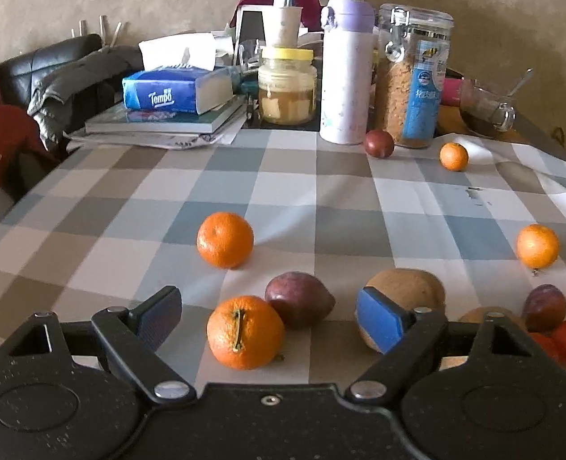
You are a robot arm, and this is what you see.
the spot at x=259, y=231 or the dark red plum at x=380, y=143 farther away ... dark red plum at x=380, y=143
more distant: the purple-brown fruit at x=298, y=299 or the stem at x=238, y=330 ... purple-brown fruit
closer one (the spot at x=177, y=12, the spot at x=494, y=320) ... spot at x=494, y=320
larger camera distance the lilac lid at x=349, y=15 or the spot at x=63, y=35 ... spot at x=63, y=35
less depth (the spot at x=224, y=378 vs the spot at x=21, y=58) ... spot at x=224, y=378
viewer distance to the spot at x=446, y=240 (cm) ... 27.3
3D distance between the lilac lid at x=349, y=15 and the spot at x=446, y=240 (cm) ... 27.4
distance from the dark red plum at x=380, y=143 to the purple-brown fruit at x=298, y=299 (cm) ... 25.8
